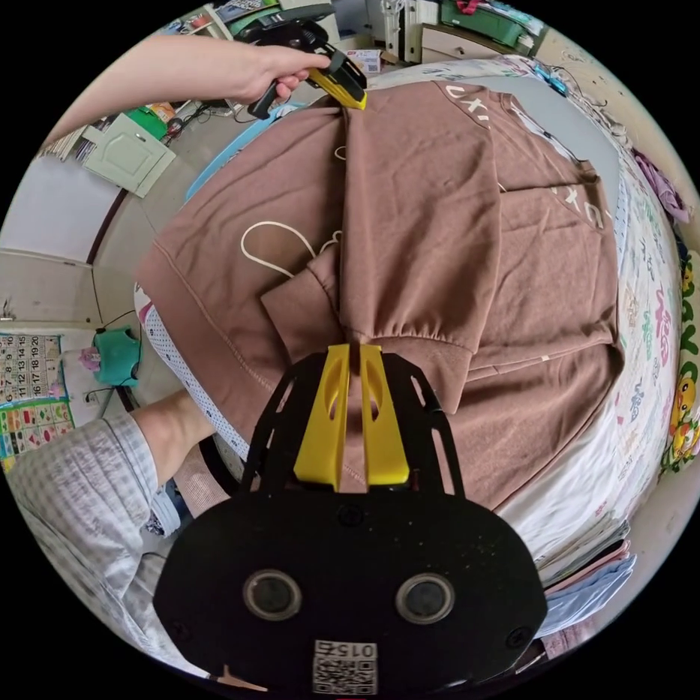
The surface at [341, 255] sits 209 millimetres from the camera.
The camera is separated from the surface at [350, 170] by 199 millimetres.
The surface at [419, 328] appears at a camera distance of 215 millimetres.
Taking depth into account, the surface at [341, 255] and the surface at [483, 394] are 230 millimetres apart.
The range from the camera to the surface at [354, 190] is 202 millimetres.
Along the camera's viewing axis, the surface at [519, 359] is 208 millimetres out.
